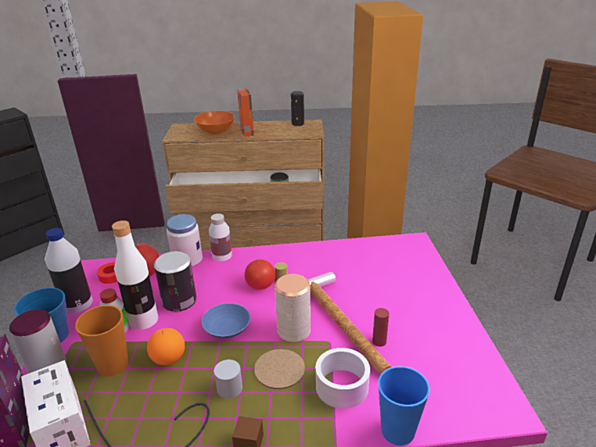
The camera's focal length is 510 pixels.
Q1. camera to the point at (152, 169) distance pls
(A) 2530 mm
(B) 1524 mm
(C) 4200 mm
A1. A

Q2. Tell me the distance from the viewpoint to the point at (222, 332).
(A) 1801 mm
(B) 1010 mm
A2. B

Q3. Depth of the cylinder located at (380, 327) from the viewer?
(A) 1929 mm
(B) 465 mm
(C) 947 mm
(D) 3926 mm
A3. C

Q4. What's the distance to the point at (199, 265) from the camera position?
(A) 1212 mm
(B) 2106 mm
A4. A

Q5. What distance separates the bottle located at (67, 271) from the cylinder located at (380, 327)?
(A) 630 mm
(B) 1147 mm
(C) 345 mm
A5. A

